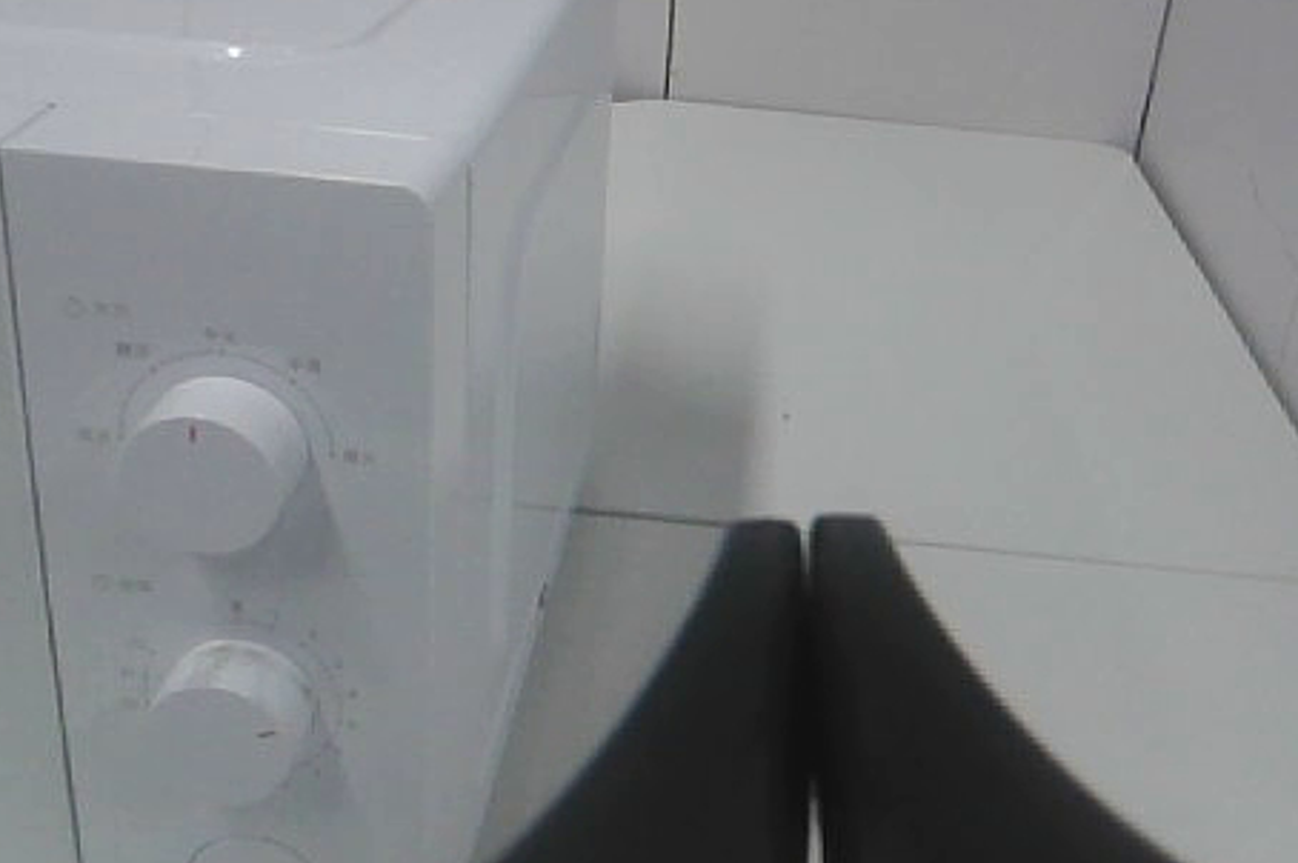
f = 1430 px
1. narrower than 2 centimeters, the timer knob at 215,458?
Nope
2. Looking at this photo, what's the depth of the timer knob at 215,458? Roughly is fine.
31 centimeters
